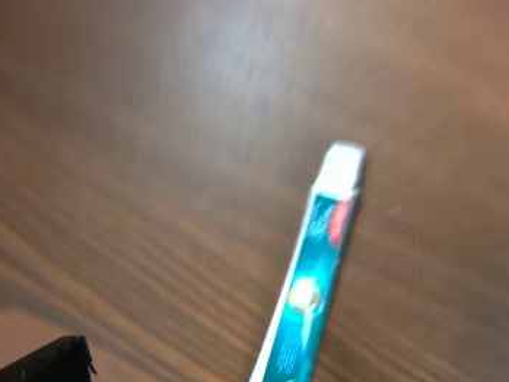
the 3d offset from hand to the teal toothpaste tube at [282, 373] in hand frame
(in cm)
1.9 centimeters to the left, 12.3 centimeters down, 11.1 centimeters forward.
